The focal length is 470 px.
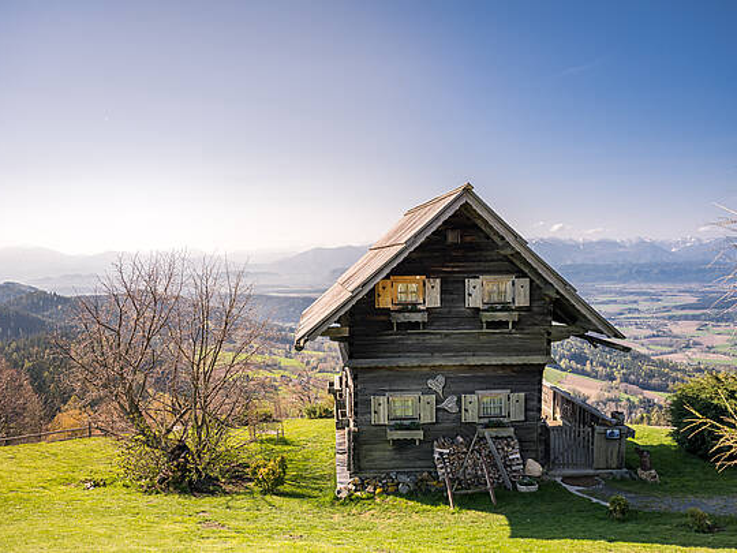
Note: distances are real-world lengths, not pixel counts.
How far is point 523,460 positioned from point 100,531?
1372cm

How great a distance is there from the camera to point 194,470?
57.6 ft

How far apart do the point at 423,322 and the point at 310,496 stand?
7343mm

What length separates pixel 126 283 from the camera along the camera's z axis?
782 inches

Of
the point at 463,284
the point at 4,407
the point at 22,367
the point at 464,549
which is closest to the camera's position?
the point at 464,549

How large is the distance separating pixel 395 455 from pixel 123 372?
1105 cm

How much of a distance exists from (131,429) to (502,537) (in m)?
14.0

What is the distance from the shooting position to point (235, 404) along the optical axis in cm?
1902

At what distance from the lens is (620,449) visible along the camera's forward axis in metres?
17.0

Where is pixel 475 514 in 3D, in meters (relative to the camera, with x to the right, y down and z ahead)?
(3.24, 7.18, 14.18)

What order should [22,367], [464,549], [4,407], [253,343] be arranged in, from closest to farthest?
[464,549]
[253,343]
[4,407]
[22,367]

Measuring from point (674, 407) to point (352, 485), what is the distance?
1418 centimetres

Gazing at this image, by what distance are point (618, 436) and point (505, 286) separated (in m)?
6.74

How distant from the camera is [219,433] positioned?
18.1m

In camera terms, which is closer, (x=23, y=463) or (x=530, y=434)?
(x=530, y=434)

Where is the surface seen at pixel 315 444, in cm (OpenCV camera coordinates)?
(-268, 856, 2366)

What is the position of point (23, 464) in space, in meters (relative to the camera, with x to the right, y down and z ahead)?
(-16.82, 9.20, 22.26)

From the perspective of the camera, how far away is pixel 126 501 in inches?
634

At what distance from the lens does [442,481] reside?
16.1 m

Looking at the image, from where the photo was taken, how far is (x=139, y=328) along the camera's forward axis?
2052 cm

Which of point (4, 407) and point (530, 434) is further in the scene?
point (4, 407)

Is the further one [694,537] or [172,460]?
[172,460]

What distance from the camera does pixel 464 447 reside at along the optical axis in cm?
1650
